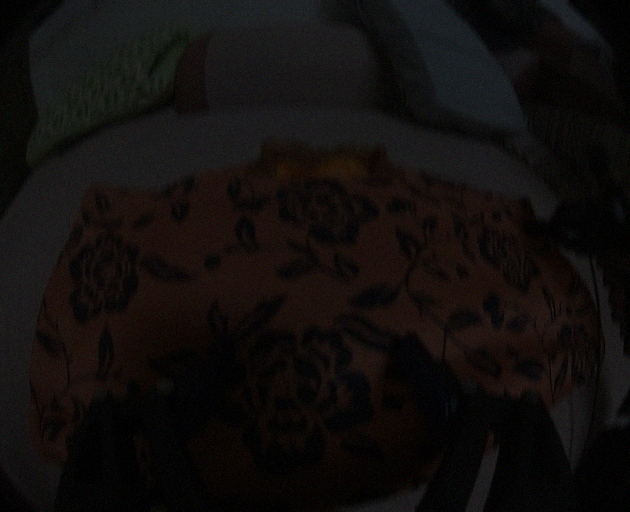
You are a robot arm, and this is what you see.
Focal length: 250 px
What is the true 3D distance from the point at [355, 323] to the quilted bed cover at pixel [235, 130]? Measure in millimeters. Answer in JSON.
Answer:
{"result_mm": 358}
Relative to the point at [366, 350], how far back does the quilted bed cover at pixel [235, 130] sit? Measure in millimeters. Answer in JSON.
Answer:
{"result_mm": 235}
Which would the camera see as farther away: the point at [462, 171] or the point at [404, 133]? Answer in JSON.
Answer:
{"result": "point at [404, 133]"}
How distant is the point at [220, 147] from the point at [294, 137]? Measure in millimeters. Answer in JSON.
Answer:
{"result_mm": 107}
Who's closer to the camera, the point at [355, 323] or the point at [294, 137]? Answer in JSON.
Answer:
{"result": "point at [355, 323]"}
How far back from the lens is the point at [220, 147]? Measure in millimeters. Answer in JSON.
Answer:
{"result_mm": 303}
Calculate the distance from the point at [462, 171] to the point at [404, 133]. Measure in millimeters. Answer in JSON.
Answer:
{"result_mm": 132}
